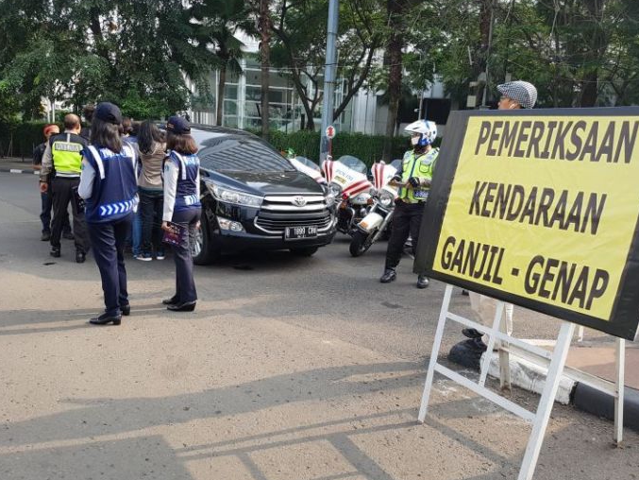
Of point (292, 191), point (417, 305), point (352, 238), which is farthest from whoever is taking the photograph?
point (352, 238)

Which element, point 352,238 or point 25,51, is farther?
point 25,51

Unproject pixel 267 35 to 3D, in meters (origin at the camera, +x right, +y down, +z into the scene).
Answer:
(-1.67, -6.60, 18.97)

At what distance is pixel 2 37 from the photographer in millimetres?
21281

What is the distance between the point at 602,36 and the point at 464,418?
47.9ft

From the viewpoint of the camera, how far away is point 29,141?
28.3 meters

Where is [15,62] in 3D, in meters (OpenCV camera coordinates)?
(-9.81, -5.71, 19.03)

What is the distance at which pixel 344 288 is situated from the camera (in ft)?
22.2

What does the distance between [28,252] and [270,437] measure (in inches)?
233

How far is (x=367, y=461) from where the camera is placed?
312 cm

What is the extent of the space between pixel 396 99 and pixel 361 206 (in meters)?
11.4

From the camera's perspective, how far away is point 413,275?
25.1 ft

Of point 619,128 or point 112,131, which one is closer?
point 619,128

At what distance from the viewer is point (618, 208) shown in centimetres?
270

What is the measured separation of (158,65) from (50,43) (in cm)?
350

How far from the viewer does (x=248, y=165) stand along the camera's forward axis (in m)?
7.99

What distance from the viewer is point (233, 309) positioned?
5755 millimetres

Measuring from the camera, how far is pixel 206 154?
7798 mm

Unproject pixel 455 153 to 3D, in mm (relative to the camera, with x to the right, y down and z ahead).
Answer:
(815, -517, 3497)

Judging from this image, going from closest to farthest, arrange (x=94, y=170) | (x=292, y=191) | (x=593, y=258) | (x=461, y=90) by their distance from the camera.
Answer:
(x=593, y=258)
(x=94, y=170)
(x=292, y=191)
(x=461, y=90)

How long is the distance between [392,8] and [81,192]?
1592 cm

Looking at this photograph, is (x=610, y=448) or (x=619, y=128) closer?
(x=619, y=128)

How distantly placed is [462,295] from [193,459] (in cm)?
437
